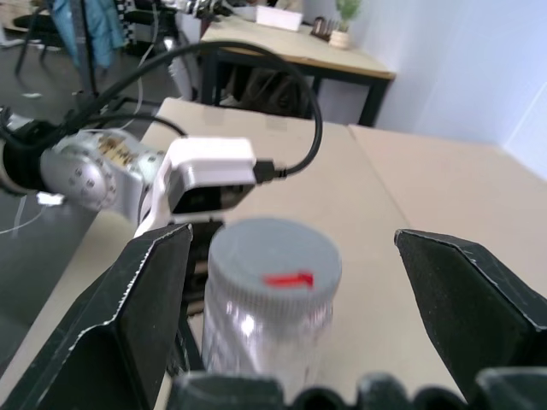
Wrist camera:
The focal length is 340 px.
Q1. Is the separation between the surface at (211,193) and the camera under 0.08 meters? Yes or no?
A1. No.

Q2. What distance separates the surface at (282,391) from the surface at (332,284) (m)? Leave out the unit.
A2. 0.066

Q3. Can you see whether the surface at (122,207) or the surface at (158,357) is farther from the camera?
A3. surface at (122,207)

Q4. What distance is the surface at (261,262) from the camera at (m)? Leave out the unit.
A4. 0.117

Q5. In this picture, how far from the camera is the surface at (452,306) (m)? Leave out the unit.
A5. 0.076

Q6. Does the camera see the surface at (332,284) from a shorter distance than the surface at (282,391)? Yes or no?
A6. No.

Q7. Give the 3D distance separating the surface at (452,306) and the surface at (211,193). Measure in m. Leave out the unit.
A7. 0.125

